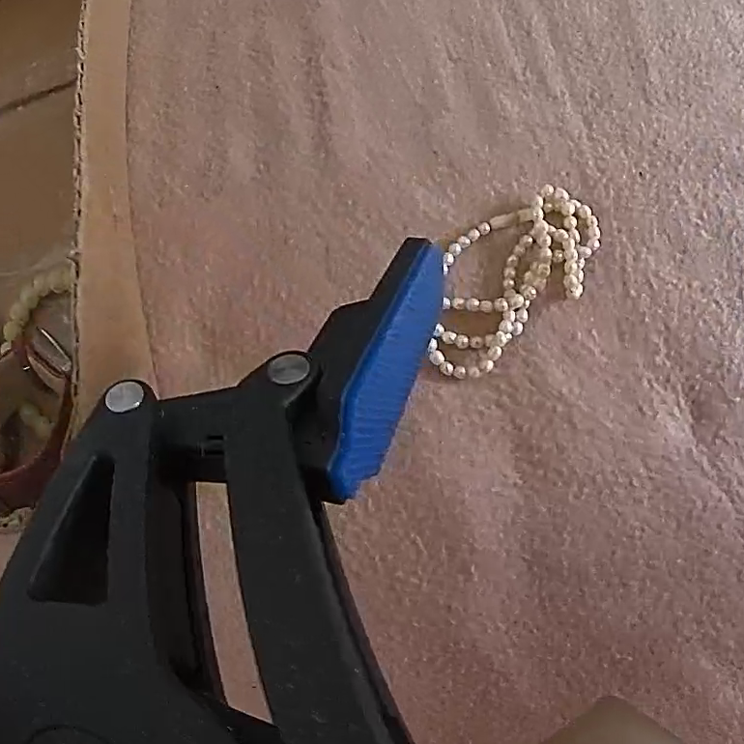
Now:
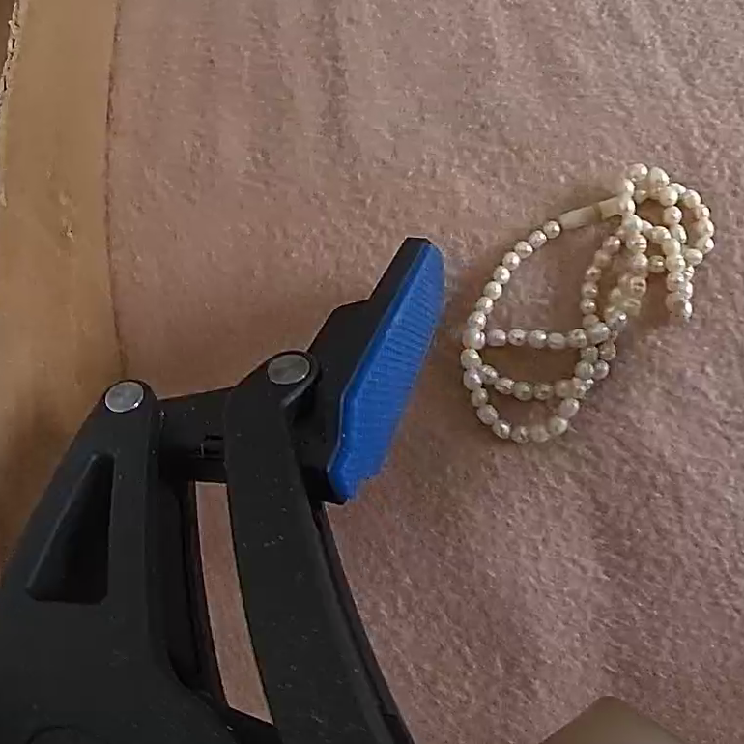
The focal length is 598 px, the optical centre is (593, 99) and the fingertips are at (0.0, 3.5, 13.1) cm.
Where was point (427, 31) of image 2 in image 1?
[392, 77]
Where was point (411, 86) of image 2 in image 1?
[381, 120]
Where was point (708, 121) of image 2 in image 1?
[601, 155]
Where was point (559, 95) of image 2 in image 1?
[491, 131]
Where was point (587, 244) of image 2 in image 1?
[508, 240]
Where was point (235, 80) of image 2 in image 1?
[239, 105]
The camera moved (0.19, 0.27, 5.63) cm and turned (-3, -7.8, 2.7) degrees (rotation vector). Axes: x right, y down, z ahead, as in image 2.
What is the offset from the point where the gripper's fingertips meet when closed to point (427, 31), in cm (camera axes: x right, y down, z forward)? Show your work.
Match in image 1: (392, 77)
Lens distortion: too large to triangulate
Depth by eye ≈ 16.7 cm
Right of the camera ≈ -4.8 cm
Down from the camera ≈ -2.0 cm
Offset = (right, down, depth) - fingertips = (-4.8, -2.0, 16.7) - (0.0, 3.5, 13.1) = (-4.8, -5.5, 3.6) cm
Between the fingers? no
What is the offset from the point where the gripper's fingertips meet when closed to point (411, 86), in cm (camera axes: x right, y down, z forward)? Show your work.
Match in image 1: (381, 120)
Lens distortion: too large to triangulate
Depth by eye ≈ 15.6 cm
Right of the camera ≈ -4.9 cm
Down from the camera ≈ -0.4 cm
Offset = (right, down, depth) - fingertips = (-4.9, -0.4, 15.6) - (0.0, 3.5, 13.1) = (-4.9, -3.9, 2.5) cm
Between the fingers? no
